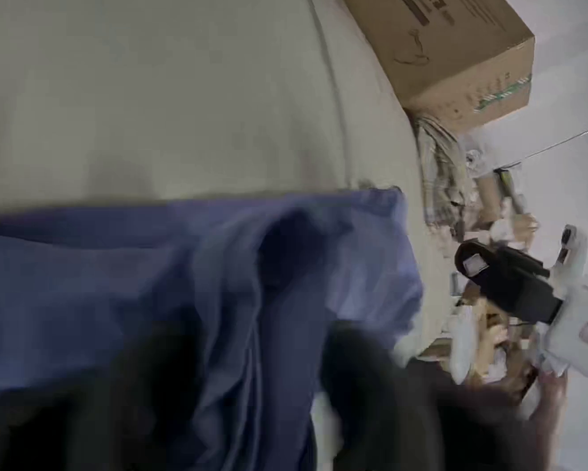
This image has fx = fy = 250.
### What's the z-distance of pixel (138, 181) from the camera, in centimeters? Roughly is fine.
roughly 13 cm

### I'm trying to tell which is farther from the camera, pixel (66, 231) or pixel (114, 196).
pixel (114, 196)

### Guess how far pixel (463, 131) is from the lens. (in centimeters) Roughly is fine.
roughly 90 cm

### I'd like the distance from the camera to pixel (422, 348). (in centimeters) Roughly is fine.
roughly 41 cm

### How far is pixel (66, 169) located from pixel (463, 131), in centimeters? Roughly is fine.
roughly 126 cm

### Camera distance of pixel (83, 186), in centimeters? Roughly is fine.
roughly 10 cm

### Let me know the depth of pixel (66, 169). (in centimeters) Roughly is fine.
roughly 10 cm

